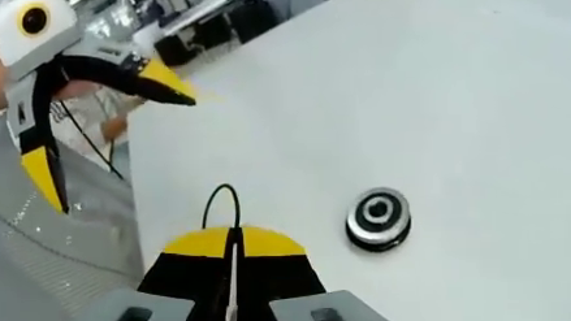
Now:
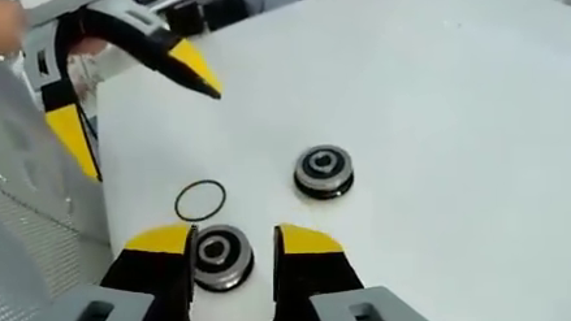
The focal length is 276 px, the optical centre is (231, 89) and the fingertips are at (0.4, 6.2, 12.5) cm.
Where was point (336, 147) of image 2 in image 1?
[390, 189]
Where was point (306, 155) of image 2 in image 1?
[358, 202]
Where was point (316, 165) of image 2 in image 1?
[371, 216]
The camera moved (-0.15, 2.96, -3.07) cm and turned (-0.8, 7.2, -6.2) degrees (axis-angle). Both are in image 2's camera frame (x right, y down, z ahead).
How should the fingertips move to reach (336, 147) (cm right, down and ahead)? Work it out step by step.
Match in image 1: (390, 189)
Lens distortion: too large to triangulate
Estimated depth ≈ 19.4 cm
Right of the camera ≈ 7.9 cm
Down from the camera ≈ 4.3 cm
From the fingertips = (right, down, depth) - fingertips = (7.9, 4.3, 19.4) - (0.4, 6.2, 12.5) = (7.5, -1.9, 6.9) cm
Between the fingers? no
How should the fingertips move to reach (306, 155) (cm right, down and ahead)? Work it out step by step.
Match in image 1: (358, 202)
Lens distortion: too large to triangulate
Estimated depth ≈ 19.7 cm
Right of the camera ≈ 5.6 cm
Down from the camera ≈ 4.9 cm
From the fingertips = (right, down, depth) - fingertips = (5.6, 4.9, 19.7) - (0.4, 6.2, 12.5) = (5.2, -1.3, 7.2) cm
Between the fingers? no
